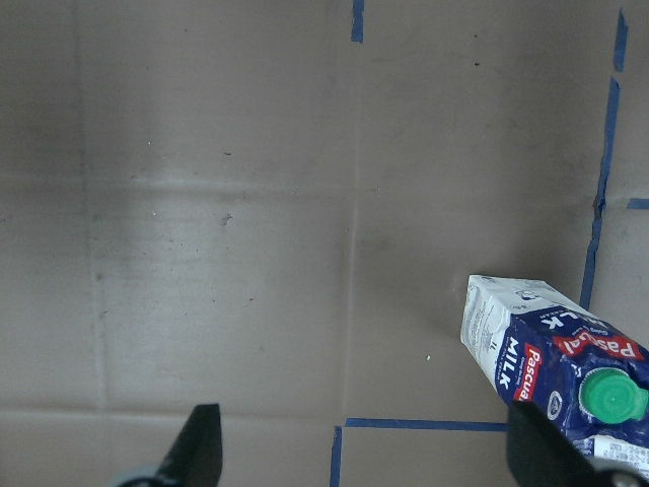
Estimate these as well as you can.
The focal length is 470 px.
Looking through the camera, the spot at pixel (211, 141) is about 43.5 centimetres away.
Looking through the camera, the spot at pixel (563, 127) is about 43.3 centimetres away.
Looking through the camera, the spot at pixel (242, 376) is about 47.9 centimetres away.
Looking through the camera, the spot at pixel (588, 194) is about 44.5 centimetres away.
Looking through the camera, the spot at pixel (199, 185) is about 44.3 centimetres away.
